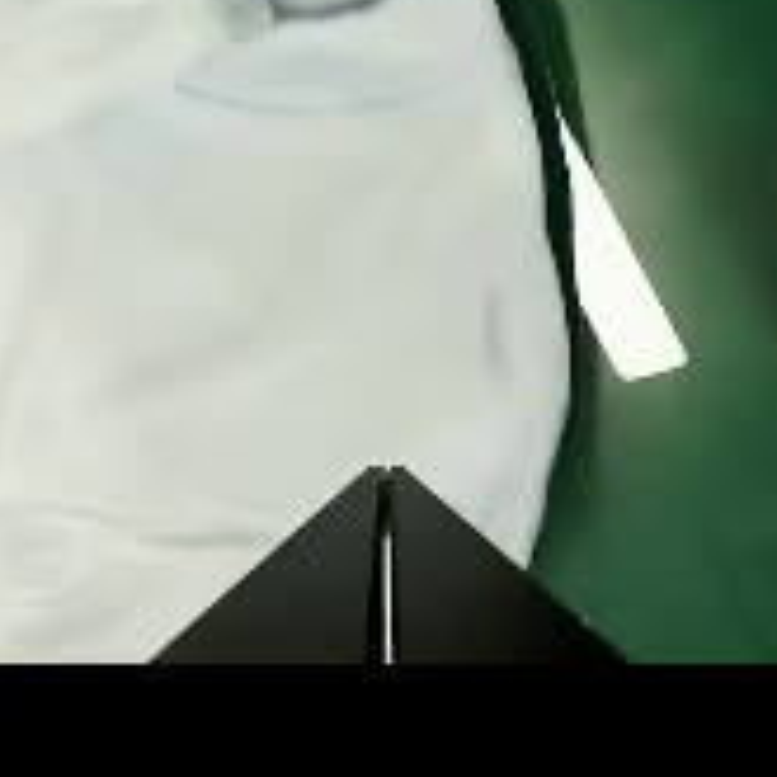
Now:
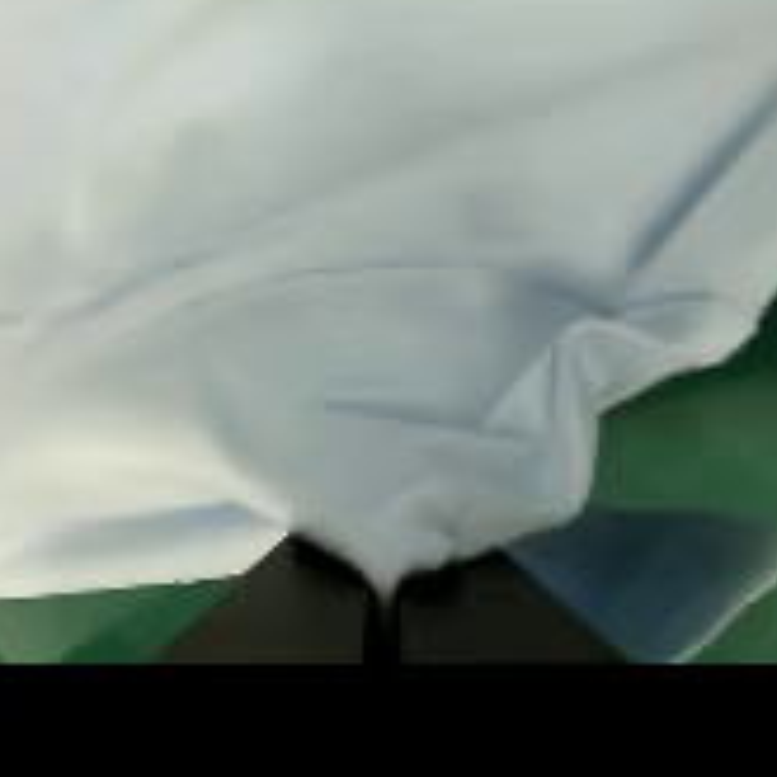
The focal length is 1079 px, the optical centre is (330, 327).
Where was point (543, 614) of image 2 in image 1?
on the gripper
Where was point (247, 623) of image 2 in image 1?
on the gripper
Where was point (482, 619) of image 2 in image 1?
on the gripper
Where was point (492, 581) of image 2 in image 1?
on the gripper
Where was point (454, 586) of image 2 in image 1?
on the gripper
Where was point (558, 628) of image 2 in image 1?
on the gripper
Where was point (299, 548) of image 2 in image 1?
on the gripper
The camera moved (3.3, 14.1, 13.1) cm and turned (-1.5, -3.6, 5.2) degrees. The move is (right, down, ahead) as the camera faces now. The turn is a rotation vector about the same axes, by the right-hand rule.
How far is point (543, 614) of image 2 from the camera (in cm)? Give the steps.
Same point in image 1: it moves with the camera, so can't triangulate
Depth ≈ 11.4 cm
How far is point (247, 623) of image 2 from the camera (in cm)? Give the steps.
Same point in image 1: it moves with the camera, so can't triangulate
Depth ≈ 11.2 cm
